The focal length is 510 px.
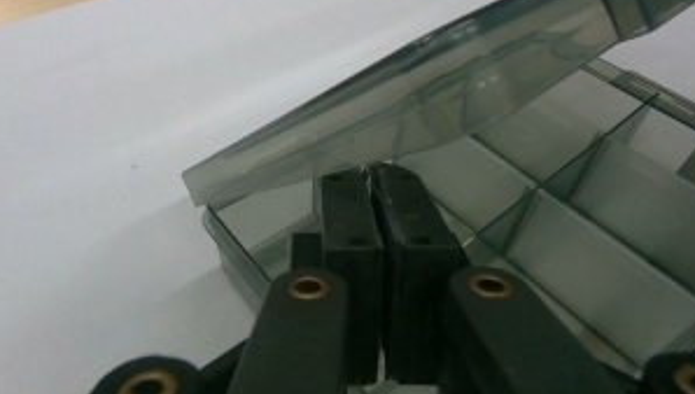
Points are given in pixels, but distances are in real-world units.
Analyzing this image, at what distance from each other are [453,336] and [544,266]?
5.68 inches

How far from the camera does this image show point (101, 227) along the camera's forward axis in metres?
0.20

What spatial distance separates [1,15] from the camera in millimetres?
335

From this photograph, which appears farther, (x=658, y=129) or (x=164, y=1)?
(x=164, y=1)

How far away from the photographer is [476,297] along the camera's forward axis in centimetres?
6.7

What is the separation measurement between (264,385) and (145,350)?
5.45 inches

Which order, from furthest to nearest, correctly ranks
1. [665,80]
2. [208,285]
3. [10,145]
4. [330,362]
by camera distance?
[665,80], [10,145], [208,285], [330,362]

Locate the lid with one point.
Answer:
(486, 66)

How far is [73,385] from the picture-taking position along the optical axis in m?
0.16

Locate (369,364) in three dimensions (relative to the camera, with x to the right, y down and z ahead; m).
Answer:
(0.003, 0.026, 0.079)

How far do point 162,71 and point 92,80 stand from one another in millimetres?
37

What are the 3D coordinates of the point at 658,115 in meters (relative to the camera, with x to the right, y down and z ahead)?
(0.141, -0.037, 0.233)

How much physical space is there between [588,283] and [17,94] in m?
0.28

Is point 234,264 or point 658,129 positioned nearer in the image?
point 234,264

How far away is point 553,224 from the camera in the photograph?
0.606 feet

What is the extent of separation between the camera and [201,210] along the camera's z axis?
215mm

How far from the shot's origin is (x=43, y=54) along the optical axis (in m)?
0.28

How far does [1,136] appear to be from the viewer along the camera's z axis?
0.23m
